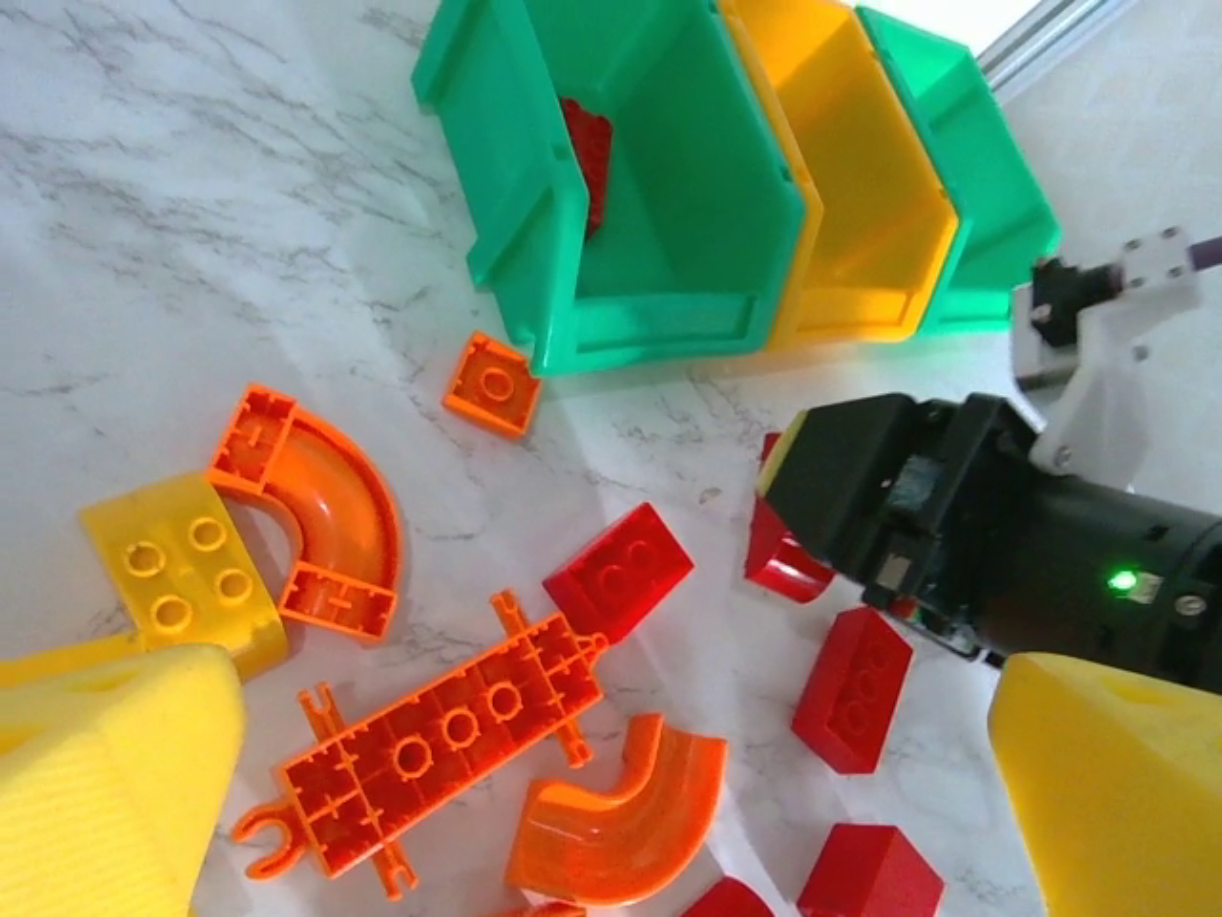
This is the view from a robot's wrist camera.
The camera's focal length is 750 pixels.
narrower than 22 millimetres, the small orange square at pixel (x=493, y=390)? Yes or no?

No.

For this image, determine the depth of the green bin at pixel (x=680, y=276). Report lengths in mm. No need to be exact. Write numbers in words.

Three hundred sixty-two millimetres.

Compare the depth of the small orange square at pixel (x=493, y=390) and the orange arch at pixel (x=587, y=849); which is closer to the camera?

The orange arch.

